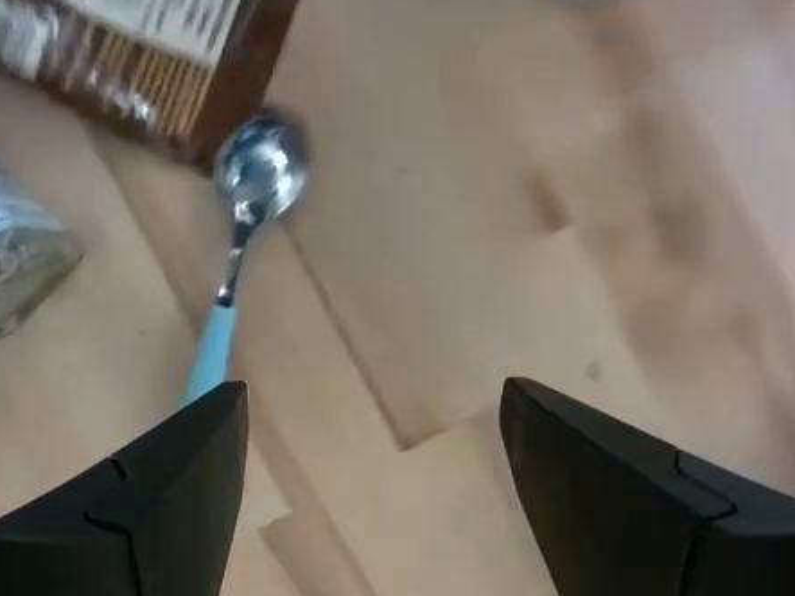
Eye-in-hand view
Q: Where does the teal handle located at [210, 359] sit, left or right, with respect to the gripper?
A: Easy: left.
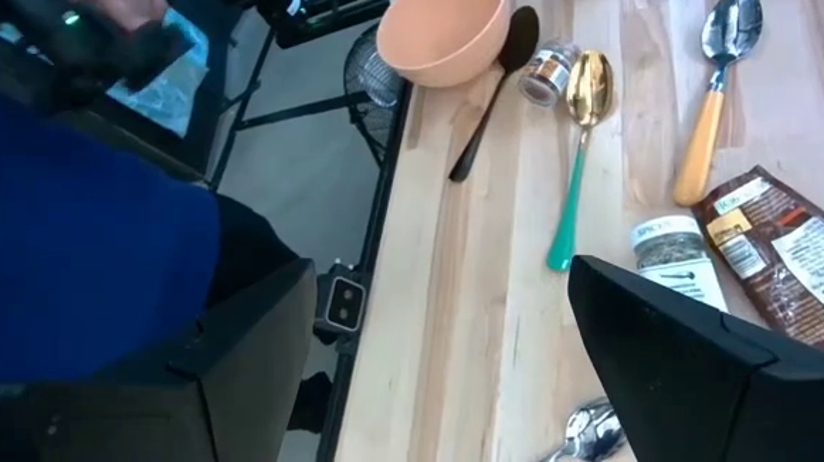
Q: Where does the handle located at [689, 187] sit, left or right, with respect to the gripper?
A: Easy: right.
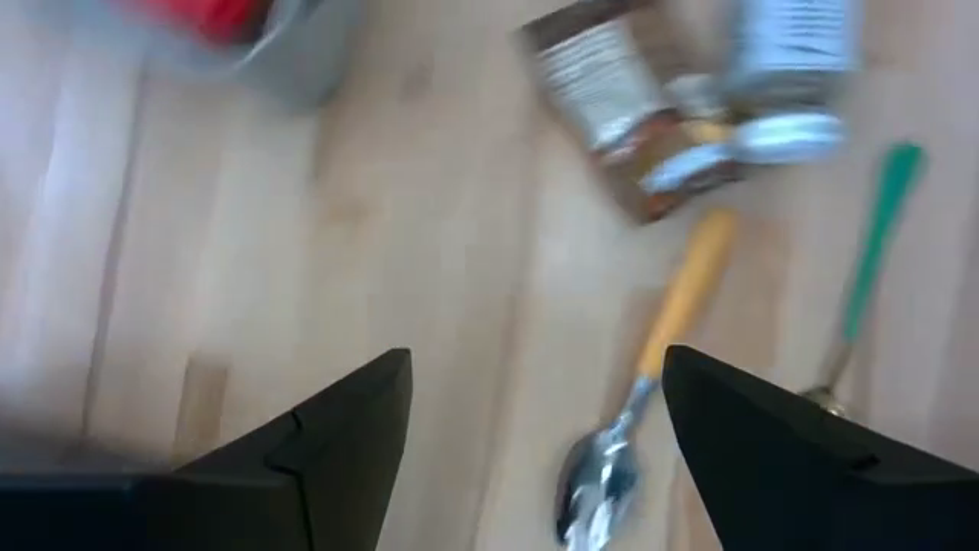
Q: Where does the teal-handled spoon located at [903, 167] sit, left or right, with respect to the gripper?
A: Easy: right.
